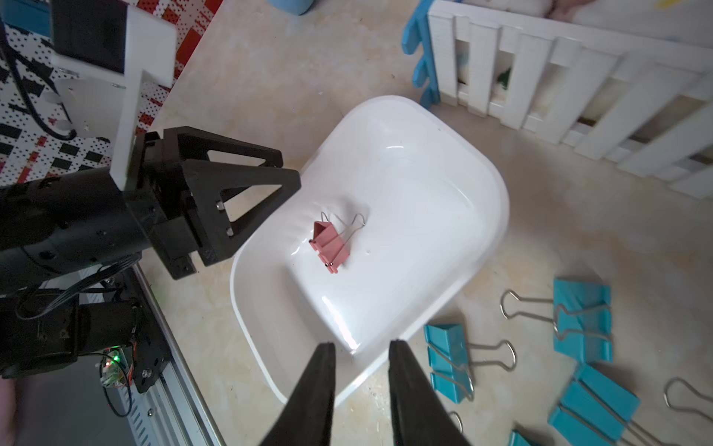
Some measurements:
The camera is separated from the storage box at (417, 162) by 26 cm.
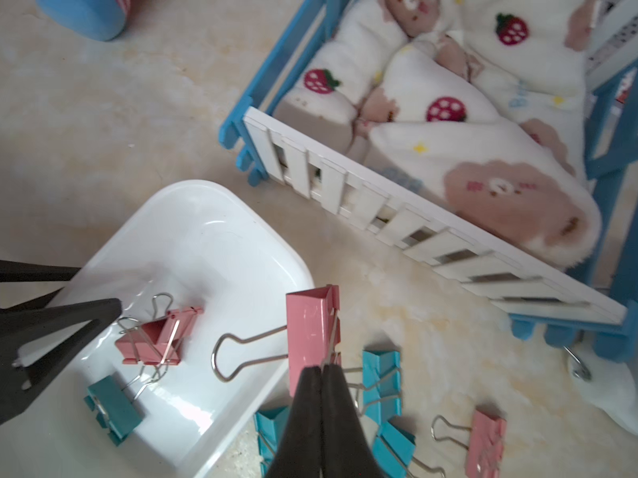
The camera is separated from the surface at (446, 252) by 21 cm.
